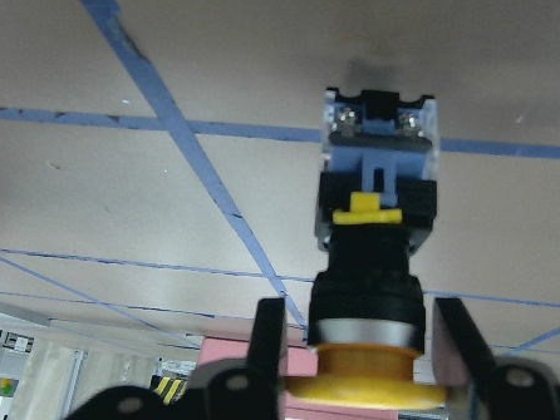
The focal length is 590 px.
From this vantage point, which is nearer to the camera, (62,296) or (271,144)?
(271,144)

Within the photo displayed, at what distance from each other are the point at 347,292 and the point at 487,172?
109 mm

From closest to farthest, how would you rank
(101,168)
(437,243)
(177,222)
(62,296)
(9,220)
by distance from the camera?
1. (101,168)
2. (437,243)
3. (177,222)
4. (9,220)
5. (62,296)

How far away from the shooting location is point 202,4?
0.146 meters

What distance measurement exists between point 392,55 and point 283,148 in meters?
0.075

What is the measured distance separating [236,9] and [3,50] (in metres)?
0.082

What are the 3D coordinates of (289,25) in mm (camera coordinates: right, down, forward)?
(2, -48, 149)

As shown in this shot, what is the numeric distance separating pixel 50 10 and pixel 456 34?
0.107 meters

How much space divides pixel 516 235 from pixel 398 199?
0.545 ft

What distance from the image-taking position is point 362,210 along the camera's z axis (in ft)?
0.440

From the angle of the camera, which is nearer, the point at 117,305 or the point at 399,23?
the point at 399,23

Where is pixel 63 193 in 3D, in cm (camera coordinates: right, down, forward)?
(-11.2, -0.9, 31.2)

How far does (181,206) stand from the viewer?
1.007 feet

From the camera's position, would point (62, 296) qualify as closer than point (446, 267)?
No

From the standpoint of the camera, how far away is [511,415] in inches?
3.62

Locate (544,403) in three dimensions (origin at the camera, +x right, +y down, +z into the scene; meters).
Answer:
(0.045, 0.033, 0.098)

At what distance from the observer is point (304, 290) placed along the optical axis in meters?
0.475

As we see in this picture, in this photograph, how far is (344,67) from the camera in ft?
0.537

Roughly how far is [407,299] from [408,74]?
66mm

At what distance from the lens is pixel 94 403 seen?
106 mm

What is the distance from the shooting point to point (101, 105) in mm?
209

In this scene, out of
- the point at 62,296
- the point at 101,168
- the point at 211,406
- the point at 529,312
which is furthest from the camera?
the point at 62,296

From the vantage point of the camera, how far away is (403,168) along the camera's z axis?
14.1 cm
